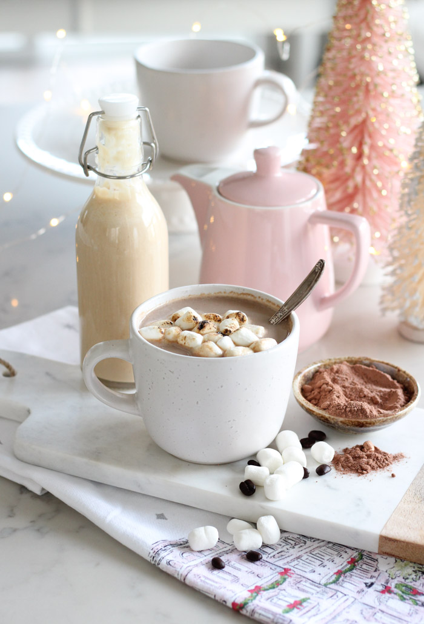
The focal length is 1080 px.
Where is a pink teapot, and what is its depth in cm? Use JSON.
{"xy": [271, 233], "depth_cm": 75.2}
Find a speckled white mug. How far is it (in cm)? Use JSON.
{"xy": [202, 389], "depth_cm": 63.1}
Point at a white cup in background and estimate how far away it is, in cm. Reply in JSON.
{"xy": [205, 95], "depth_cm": 88.2}
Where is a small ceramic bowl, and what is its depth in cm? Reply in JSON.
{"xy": [354, 421], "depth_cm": 67.7}
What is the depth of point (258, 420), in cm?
65.1
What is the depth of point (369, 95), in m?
0.831
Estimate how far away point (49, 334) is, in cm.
83.7
